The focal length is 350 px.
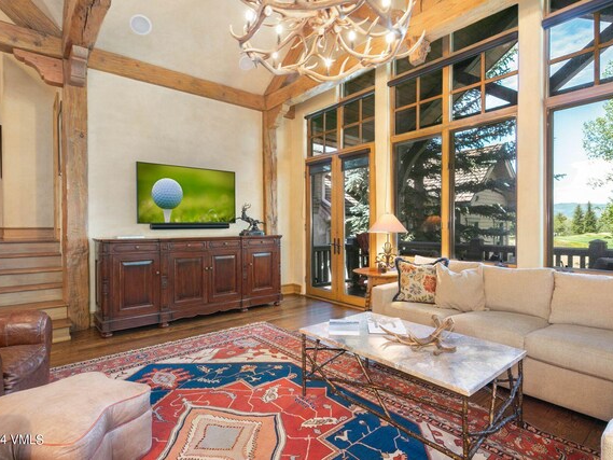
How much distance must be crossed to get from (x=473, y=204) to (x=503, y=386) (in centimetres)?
198

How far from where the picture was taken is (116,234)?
4.44 meters

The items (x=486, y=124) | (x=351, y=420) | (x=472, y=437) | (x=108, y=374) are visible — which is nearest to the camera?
(x=472, y=437)

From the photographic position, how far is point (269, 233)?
5730mm

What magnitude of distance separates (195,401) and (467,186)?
3.38 metres

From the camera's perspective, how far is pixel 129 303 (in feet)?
13.2

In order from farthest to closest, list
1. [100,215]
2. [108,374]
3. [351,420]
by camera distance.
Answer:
[100,215] → [108,374] → [351,420]

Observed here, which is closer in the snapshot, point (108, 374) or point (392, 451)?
point (392, 451)

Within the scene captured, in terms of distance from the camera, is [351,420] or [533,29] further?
[533,29]

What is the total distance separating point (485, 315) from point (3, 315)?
136 inches

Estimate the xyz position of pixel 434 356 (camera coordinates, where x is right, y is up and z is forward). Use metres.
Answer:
(0.72, -0.71, 1.93)

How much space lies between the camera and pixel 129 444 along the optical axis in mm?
1748

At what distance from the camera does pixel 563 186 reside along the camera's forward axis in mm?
3150

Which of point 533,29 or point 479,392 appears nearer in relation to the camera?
point 479,392

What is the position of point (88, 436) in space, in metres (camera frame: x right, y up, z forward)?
(-0.89, -0.85, 1.43)

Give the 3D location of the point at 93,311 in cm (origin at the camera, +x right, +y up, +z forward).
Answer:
(-258, -99, 424)

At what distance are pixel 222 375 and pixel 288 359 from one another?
1.96ft

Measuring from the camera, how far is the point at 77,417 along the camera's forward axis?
1486 mm

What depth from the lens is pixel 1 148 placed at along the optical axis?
581cm

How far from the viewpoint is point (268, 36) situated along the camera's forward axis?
199 inches

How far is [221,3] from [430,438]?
5127mm

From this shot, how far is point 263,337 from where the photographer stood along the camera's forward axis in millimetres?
3712

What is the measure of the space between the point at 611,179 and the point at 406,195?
6.71ft
